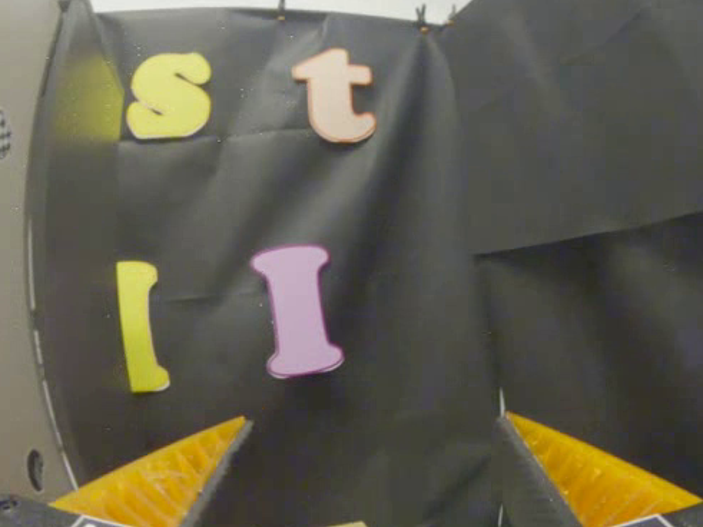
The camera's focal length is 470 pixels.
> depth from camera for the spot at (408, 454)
around 102.2 centimeters
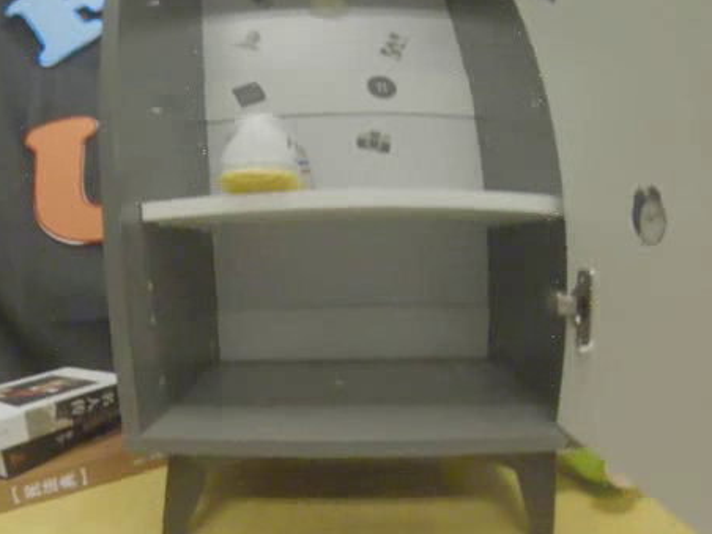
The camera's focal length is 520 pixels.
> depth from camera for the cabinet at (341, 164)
around 65.7 centimeters
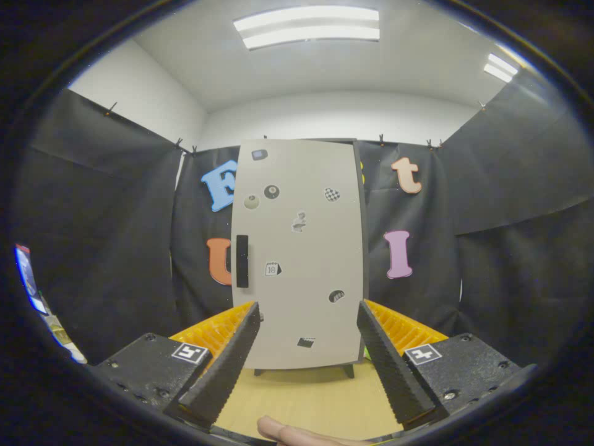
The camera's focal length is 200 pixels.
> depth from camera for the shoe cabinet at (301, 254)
around 52.0 centimeters
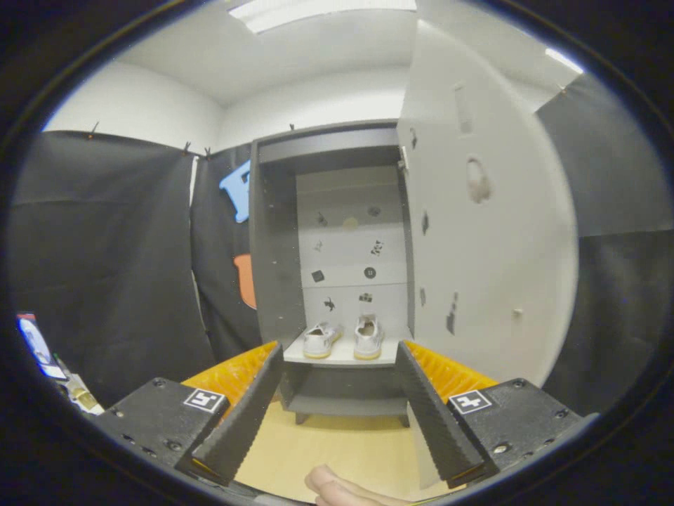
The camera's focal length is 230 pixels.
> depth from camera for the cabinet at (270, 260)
around 56.8 centimeters
